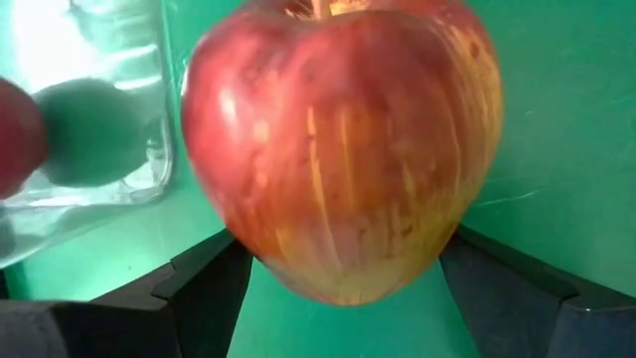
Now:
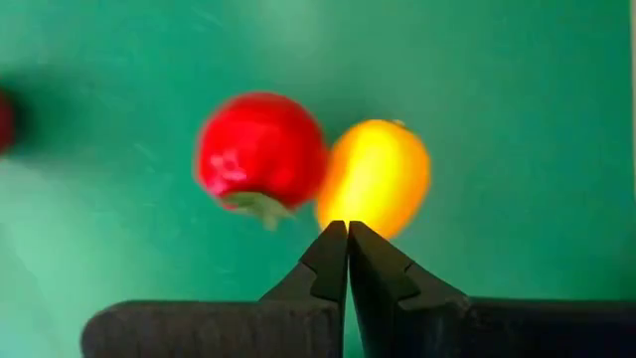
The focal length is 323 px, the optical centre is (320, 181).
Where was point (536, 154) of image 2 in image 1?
out of view
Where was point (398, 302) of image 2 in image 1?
on the gripper
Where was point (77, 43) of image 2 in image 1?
out of view
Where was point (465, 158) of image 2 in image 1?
out of view
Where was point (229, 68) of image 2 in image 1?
out of view
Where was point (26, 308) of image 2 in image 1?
out of view
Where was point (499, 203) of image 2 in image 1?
out of view
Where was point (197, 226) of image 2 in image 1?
out of view
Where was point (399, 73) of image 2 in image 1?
out of view
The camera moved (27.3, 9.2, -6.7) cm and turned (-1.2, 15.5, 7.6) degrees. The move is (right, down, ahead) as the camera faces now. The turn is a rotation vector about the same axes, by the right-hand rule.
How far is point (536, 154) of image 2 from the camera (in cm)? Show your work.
In image 1: out of view, so can't triangulate
Estimated depth ≈ 21.8 cm
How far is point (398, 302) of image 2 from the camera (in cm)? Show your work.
In image 1: it moves with the camera, so can't triangulate
Estimated depth ≈ 5.8 cm
